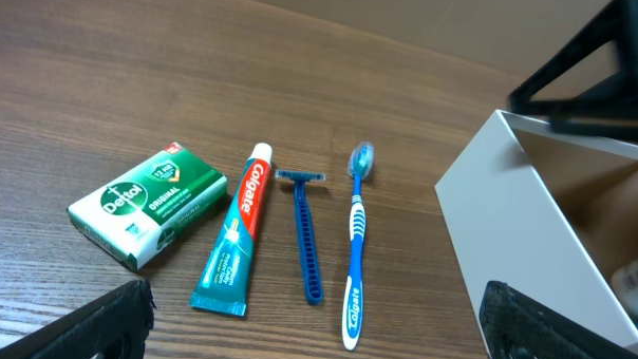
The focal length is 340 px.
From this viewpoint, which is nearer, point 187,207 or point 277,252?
point 187,207

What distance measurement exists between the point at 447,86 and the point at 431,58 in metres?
0.08

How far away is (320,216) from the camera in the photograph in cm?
29.1

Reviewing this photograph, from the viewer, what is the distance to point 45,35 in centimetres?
34.9

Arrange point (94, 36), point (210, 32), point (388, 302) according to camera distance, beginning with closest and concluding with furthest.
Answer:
point (388, 302), point (94, 36), point (210, 32)

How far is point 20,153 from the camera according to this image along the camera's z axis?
0.826ft

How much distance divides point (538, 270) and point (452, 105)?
329 millimetres

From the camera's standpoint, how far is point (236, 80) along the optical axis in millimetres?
388

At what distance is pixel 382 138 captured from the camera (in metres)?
0.39

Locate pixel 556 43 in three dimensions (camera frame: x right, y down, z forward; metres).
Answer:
(0.429, -0.245, 0.610)

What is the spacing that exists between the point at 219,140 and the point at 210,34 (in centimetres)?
20.1

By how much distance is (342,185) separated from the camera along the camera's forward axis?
1.063ft

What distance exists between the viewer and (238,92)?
37.4 cm

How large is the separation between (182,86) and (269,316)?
252 millimetres

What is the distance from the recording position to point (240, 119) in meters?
0.34

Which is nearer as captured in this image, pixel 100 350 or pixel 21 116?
pixel 100 350

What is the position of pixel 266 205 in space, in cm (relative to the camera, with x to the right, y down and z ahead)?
(-4.3, 2.1, 28.4)

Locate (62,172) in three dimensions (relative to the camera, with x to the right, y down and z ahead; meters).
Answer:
(-0.189, -0.005, 0.251)

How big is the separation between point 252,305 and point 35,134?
0.718 feet

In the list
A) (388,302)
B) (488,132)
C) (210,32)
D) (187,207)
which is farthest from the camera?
(210,32)

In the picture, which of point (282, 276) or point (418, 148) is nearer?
point (282, 276)

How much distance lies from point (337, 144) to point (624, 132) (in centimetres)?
22.9

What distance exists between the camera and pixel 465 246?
0.29 m
